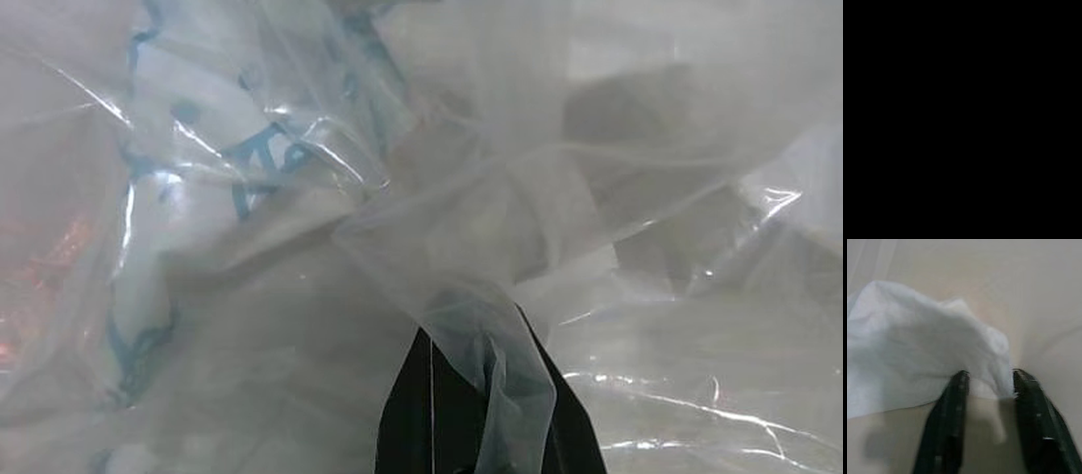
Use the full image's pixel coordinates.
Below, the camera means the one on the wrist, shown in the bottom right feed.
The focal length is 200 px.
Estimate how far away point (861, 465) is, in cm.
12.1
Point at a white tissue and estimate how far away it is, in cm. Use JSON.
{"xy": [894, 371], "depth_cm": 10.8}
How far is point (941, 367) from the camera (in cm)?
10.5
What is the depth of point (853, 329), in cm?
10.8
